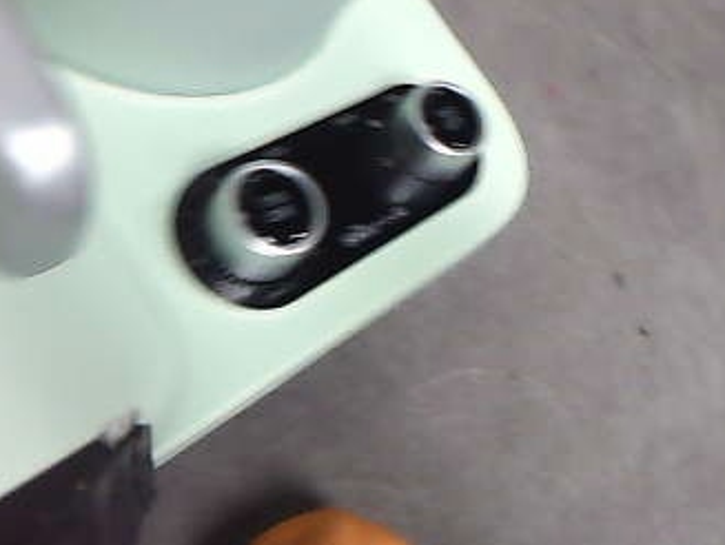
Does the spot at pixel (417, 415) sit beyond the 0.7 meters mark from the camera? Nope
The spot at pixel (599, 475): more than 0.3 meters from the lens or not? Yep
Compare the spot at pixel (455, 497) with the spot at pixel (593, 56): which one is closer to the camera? spot at pixel (455, 497)
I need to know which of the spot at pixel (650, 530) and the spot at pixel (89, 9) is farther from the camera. spot at pixel (650, 530)
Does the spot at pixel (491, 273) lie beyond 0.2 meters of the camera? Yep
